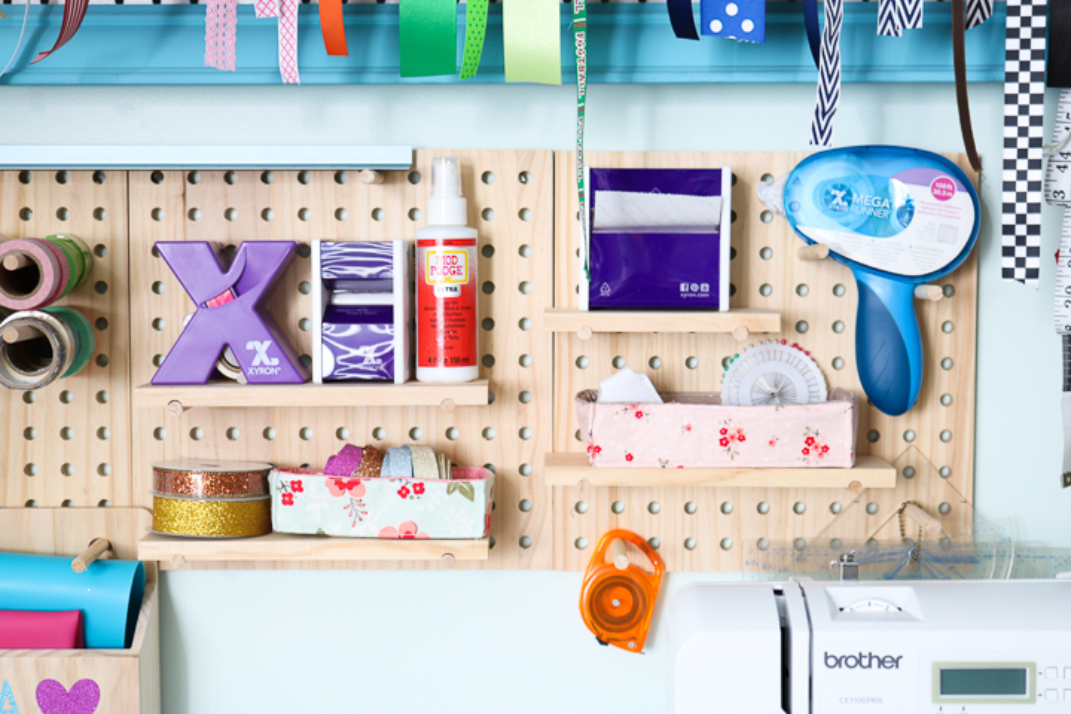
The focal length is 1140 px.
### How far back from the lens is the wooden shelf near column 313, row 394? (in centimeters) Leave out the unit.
79.0

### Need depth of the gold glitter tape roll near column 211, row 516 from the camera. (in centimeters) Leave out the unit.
80.8

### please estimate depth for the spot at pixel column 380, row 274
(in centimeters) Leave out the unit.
81.9

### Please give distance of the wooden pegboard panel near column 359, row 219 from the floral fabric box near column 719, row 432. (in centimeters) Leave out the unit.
30.8

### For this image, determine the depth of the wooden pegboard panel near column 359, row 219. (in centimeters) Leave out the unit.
85.6

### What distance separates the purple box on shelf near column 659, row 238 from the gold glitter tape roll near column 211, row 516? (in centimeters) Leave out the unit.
37.3

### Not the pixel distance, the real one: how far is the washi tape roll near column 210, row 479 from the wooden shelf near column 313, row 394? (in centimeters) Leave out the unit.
9.9

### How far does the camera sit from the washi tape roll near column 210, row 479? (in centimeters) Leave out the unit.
80.9

